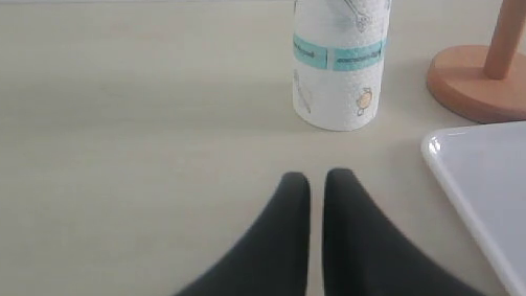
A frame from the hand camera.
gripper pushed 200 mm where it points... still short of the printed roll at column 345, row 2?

Yes.

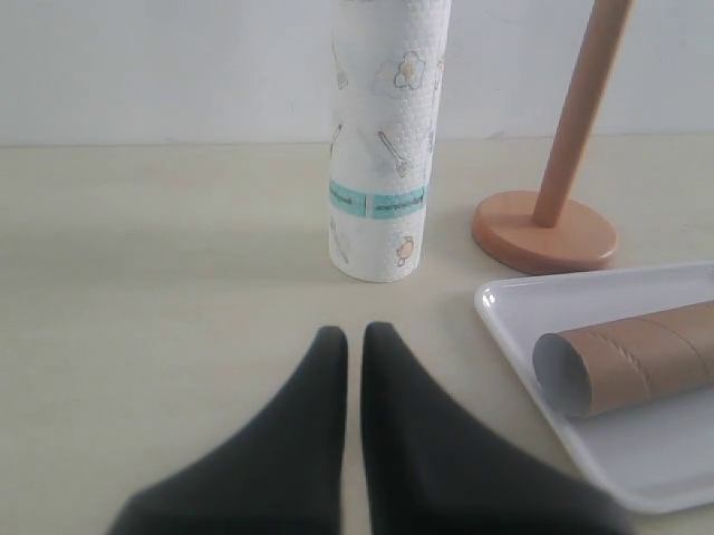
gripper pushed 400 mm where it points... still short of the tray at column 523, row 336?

No.

